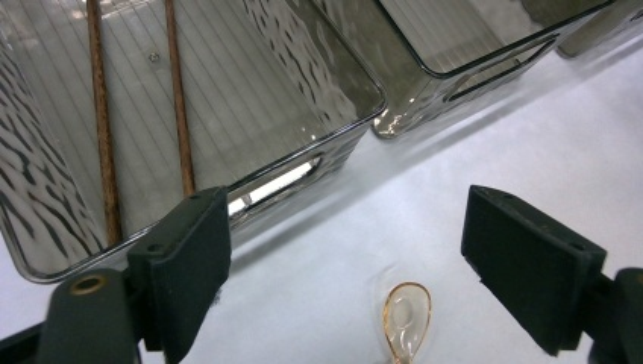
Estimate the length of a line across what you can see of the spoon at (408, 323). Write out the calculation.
Real size ≈ 2.7 cm
Edge pixels: (384, 323), (428, 323)
Size in pixels = 428 − 384 = 44 px
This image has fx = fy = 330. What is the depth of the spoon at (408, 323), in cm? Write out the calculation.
Distance from the camera = focal length × real size ÷ size in pixels = 330 × 2.7 ÷ 44 = 20.3 cm
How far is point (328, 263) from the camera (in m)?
0.199
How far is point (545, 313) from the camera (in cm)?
7.2
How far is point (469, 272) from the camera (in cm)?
21.1
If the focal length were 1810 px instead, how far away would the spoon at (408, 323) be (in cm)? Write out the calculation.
Distance from the camera = focal length × real size ÷ size in pixels = 1810 × 2.7 ÷ 44 = 111.1 cm
